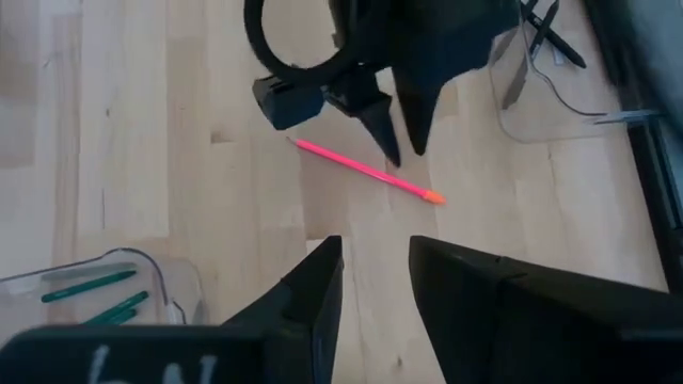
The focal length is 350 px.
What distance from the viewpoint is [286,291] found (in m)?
0.068

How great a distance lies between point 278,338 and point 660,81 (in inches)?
21.31

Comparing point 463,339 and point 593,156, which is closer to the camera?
point 463,339

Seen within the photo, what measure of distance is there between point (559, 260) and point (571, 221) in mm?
47

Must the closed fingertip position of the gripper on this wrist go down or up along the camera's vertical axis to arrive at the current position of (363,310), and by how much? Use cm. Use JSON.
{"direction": "down", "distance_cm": 10.5}

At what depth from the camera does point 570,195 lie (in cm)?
39.2

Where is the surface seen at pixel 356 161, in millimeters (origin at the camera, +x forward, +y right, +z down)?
(385, 20, -34)

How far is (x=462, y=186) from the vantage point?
0.388 meters

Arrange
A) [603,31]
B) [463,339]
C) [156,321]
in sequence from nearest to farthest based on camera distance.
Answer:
1. [463,339]
2. [156,321]
3. [603,31]

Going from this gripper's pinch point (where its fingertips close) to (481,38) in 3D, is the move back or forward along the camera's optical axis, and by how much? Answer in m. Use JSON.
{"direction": "forward", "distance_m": 0.069}

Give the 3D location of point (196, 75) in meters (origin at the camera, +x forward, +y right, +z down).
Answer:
(0.393, -0.162, -0.133)

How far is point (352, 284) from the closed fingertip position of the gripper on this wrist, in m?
0.267

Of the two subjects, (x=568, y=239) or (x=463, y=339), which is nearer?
(x=463, y=339)

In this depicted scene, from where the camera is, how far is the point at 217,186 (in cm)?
37.4

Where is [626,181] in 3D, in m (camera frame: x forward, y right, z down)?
(0.398, 0.334, -0.012)

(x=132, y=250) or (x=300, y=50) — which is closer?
(x=132, y=250)

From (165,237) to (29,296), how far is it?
14.4 cm

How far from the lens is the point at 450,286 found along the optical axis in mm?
78

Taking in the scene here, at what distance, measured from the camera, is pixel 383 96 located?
235mm

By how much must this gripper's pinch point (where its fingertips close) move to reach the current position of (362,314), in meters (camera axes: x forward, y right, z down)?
(0.251, 0.014, 0.108)

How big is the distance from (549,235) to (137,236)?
446 millimetres

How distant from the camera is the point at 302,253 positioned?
36.7cm

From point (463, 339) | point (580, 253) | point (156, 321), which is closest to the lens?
point (463, 339)

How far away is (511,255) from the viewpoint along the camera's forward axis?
14.89 inches

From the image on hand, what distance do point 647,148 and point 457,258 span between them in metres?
0.464

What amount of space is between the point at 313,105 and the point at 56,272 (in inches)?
13.30

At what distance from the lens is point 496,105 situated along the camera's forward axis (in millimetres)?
405
